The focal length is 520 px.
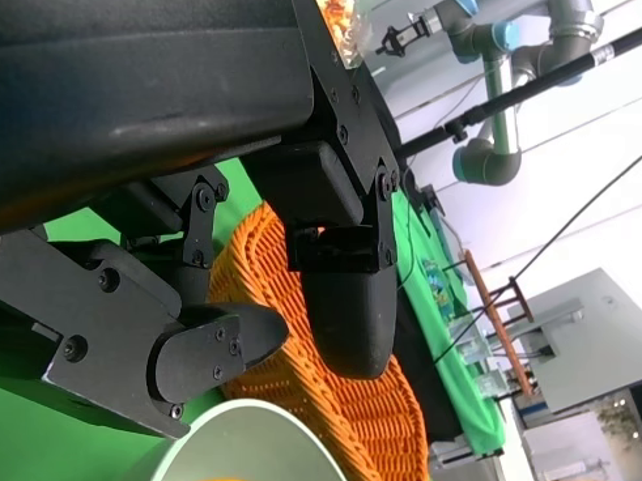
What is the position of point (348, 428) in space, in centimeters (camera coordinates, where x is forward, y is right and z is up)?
(34.4, 1.9, -12.7)

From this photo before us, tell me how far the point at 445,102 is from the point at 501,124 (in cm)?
51.6

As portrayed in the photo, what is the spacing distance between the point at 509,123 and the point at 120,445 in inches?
55.12

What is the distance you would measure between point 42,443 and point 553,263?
223.0 centimetres

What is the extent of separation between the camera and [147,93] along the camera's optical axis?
7.4 centimetres

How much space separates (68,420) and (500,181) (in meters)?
1.462

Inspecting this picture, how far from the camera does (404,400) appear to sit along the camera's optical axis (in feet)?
1.695

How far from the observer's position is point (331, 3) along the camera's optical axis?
86.0 centimetres

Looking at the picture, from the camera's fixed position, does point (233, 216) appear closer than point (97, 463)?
No

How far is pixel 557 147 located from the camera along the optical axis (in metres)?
2.033

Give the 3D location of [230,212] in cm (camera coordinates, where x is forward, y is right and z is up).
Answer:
(50.7, -8.8, 2.7)

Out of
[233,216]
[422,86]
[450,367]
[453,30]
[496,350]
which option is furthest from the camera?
[422,86]

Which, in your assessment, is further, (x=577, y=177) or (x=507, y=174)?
(x=577, y=177)

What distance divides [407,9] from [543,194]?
3.004 feet

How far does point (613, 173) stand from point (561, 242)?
33.9cm

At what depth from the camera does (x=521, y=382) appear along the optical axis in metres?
1.112

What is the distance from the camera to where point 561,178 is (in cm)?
207.6

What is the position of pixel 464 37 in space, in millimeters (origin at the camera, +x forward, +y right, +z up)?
(1379, 383, 541)

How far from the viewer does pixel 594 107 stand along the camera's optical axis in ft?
6.450

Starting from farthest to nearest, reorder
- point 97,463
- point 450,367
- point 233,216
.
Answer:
point 450,367 → point 233,216 → point 97,463

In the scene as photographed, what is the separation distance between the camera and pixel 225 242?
1.554 feet

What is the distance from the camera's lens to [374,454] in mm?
475
